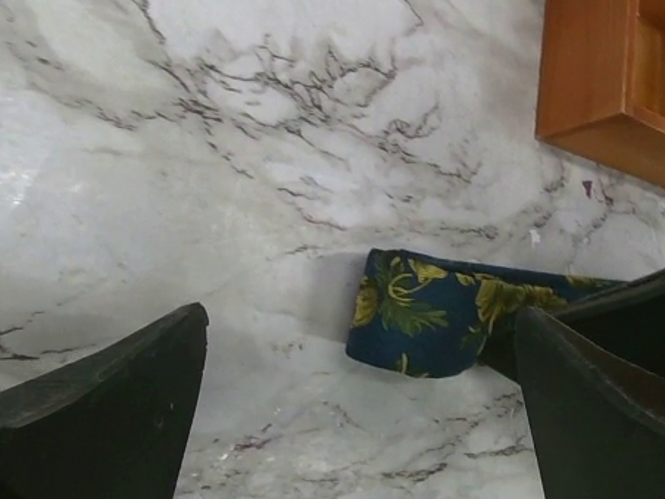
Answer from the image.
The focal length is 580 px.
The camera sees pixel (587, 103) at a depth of 9.4 inches.
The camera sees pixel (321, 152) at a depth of 8.5 inches.
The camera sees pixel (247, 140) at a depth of 8.0 inches.
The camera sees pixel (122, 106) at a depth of 7.4 inches.
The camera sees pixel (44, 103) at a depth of 7.0 inches.
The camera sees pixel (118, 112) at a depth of 7.3 inches.
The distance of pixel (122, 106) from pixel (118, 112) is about 0.1 inches.
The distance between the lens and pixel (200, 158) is 7.7 inches.
